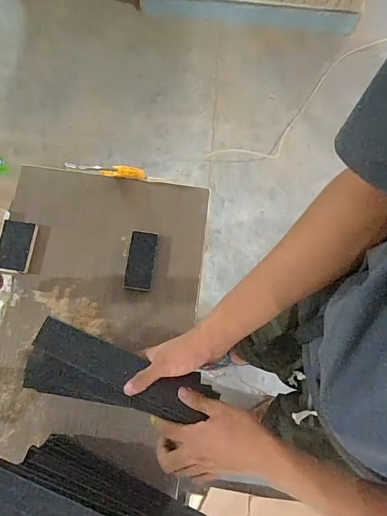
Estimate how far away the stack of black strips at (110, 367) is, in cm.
55.4
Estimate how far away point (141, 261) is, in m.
0.653
